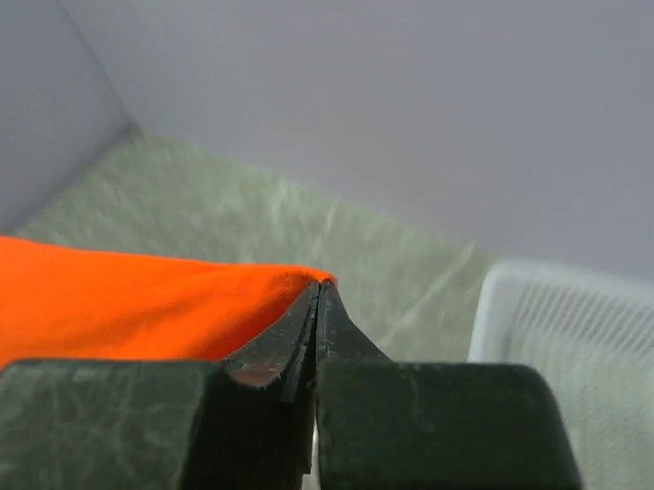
Along the viewing direction, how far away is pixel 89,29?
76.7 cm.
What's the spatial distance between pixel 89,29 and pixel 84,78?
10.4 cm.
ok so pixel 560,319 and pixel 332,425, which one is further away from the camera in this shot
Pixel 560,319.
dist pixel 520,155 to pixel 526,108?
6.3 cm.
